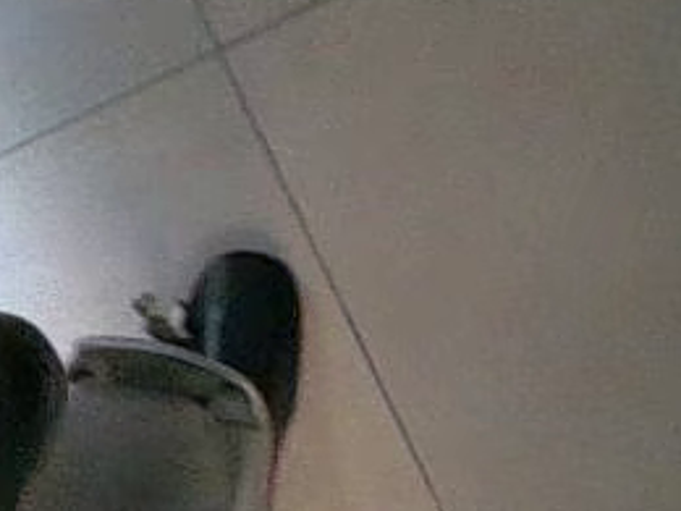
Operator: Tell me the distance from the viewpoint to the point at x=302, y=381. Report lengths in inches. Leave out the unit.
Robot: 24.9
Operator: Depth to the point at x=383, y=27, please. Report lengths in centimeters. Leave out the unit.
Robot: 62.3
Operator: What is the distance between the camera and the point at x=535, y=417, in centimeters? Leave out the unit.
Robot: 62.4
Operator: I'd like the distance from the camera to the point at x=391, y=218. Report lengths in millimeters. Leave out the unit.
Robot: 626
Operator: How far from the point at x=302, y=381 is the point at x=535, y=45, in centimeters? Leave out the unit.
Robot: 23.9
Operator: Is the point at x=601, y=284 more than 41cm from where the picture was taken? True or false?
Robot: True.
